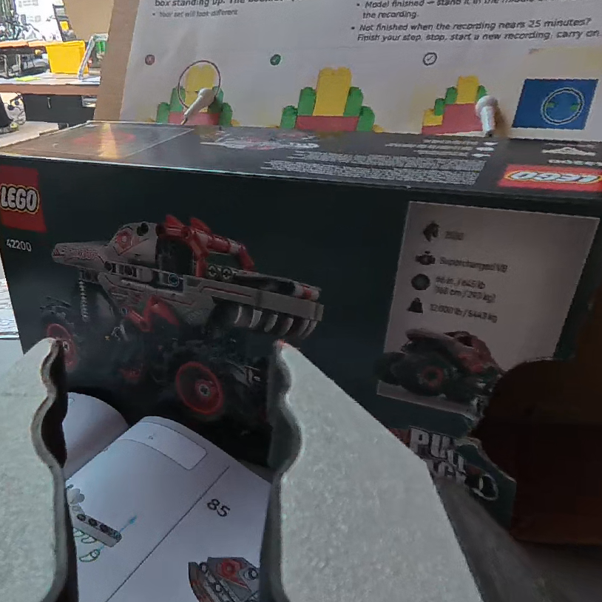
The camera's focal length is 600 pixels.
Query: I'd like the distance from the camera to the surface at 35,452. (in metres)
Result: 0.086m.
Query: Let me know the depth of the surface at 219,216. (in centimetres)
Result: 24.5cm.
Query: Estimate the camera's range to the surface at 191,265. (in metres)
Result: 0.258m.
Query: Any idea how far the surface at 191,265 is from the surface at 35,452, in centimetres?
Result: 17.6cm.
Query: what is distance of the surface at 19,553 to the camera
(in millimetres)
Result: 68mm.
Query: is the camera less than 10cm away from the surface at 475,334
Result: Nope.
